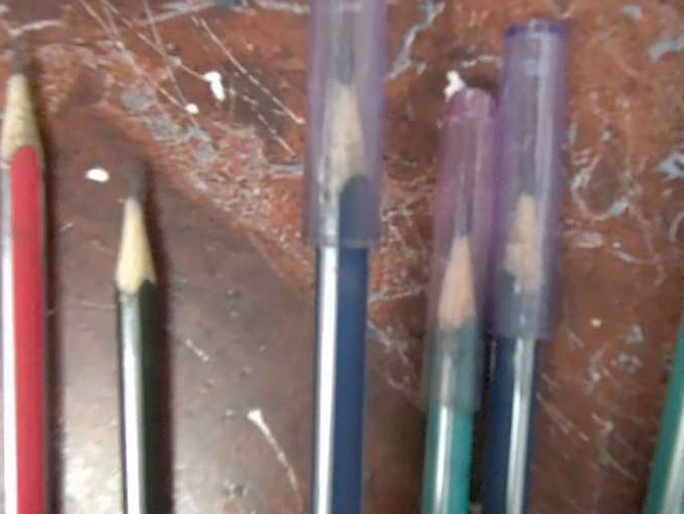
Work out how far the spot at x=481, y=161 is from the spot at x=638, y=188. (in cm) Estimated: 3 centimetres.
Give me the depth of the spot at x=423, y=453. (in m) Depth: 0.12 metres.
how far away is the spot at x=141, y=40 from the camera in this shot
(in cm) Somewhere near 12 centimetres.
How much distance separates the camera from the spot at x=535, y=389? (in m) The camera is 0.11 metres from the spot at x=535, y=389.
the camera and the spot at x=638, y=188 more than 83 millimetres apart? yes
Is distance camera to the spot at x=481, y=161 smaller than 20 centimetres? yes
